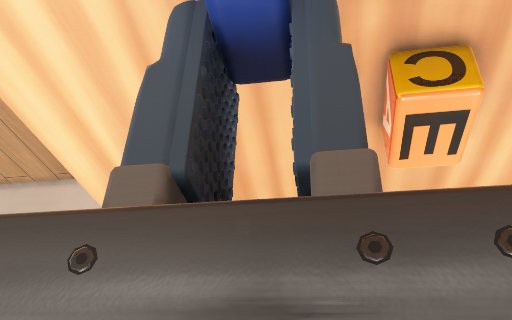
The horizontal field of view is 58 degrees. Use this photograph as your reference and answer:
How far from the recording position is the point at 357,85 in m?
0.089

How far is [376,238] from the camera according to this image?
0.207 ft

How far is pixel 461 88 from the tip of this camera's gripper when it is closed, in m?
0.176

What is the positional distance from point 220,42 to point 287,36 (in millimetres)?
17

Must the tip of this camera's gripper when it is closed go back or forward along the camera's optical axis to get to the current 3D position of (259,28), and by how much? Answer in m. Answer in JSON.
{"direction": "back", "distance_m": 0.019}

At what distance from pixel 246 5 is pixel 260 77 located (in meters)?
0.023

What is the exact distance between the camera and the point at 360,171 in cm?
7.6

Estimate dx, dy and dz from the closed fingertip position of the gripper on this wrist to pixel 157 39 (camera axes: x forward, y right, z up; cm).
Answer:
(15.8, -6.3, 4.4)

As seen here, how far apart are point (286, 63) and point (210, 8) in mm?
25

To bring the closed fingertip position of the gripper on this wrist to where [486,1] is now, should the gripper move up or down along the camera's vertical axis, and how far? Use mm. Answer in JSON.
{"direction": "up", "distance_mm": 58}

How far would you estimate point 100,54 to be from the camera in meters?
0.297

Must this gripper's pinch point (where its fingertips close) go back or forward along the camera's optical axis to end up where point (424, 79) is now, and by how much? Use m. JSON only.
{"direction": "forward", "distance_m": 0.140}

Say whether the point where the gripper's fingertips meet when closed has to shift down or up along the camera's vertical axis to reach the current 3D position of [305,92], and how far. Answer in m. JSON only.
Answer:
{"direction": "down", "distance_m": 0.017}

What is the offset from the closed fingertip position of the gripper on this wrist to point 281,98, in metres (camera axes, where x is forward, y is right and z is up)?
(0.199, 0.017, 0.013)

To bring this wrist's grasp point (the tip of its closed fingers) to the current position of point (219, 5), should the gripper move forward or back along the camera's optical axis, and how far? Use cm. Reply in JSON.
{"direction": "back", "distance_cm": 2.4}

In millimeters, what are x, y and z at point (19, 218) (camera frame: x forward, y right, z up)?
(76, -39, -10)

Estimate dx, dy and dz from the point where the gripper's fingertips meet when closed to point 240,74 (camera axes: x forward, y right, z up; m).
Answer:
(-0.006, -0.006, -0.008)

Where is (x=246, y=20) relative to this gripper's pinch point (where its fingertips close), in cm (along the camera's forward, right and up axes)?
(-2.0, -0.4, 0.2)

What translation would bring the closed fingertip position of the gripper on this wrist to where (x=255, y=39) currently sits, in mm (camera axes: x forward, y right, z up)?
(-16, -2, -1)

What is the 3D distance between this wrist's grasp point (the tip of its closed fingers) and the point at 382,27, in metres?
0.170
